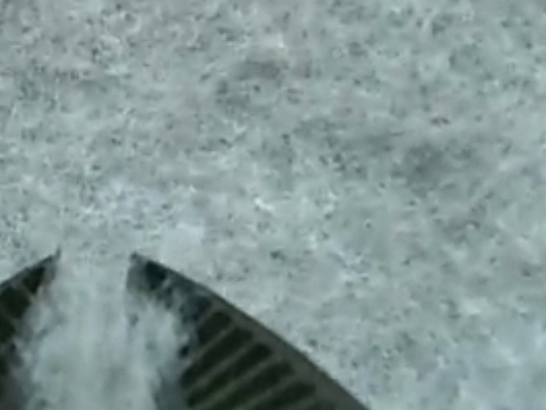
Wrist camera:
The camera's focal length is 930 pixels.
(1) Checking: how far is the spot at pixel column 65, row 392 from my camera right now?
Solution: 5.2 in
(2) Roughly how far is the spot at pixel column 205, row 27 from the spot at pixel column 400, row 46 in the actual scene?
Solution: 1.1 in
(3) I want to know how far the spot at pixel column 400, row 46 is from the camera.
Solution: 5.6 in
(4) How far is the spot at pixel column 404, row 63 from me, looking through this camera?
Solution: 5.6 in
